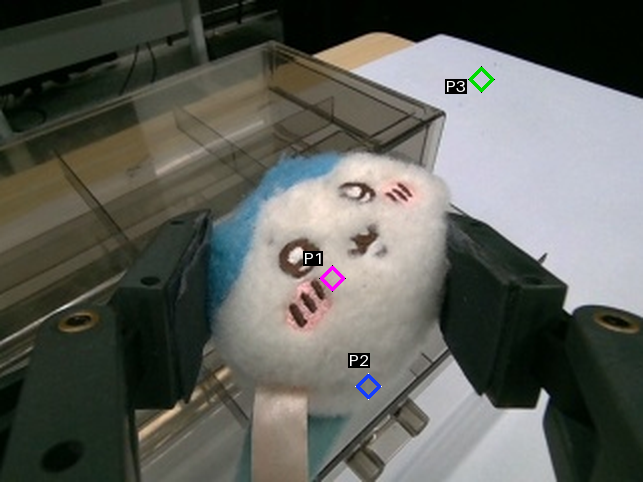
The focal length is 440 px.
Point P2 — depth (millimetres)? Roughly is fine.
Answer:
80
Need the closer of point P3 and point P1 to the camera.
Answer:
point P1
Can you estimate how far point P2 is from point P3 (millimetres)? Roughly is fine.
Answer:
457
